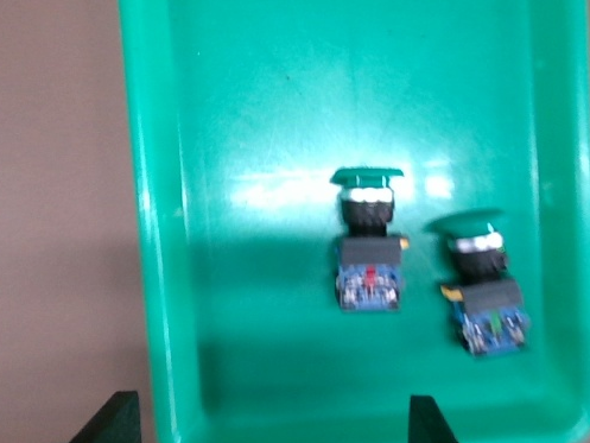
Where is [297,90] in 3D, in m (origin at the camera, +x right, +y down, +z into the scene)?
(0.002, -0.077, 0.274)

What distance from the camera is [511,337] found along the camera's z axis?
24.6cm

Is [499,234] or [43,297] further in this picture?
[43,297]

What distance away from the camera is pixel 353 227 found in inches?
9.99

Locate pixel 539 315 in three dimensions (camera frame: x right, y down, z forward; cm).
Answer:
(15.0, 5.7, 27.3)

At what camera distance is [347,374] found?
0.275m

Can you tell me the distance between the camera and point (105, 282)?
0.276 meters

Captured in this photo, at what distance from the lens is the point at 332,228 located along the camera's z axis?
10.85 inches

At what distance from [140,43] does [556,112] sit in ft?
0.773

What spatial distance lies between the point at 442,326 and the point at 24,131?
0.275 meters

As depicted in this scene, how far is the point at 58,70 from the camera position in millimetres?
275

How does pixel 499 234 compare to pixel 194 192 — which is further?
pixel 194 192

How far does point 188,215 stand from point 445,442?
0.657ft

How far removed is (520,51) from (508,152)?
2.36 inches

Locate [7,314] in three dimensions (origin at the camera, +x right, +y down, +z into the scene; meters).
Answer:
(-0.172, 0.056, 0.277)

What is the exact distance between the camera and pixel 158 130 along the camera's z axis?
0.263 metres

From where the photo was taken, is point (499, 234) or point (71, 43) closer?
point (499, 234)

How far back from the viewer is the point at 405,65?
27.3cm

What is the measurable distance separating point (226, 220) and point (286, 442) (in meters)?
0.136

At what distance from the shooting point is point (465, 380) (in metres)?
0.274

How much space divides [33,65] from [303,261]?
0.196m
